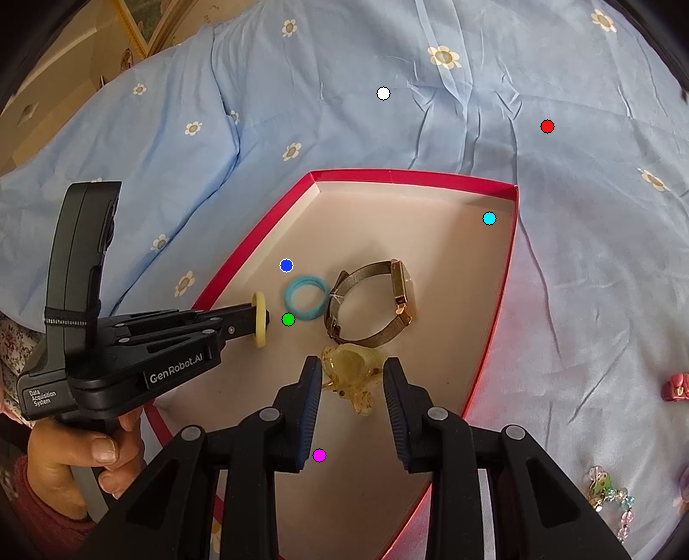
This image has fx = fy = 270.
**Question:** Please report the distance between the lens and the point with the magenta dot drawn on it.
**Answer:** 127 mm.

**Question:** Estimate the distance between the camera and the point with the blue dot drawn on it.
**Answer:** 230 mm.

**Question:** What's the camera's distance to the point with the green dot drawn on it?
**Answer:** 194 mm.

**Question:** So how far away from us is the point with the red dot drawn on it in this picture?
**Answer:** 218 mm.

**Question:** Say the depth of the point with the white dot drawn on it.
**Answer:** 327 mm.

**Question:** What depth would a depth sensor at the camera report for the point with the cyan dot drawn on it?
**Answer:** 181 mm.

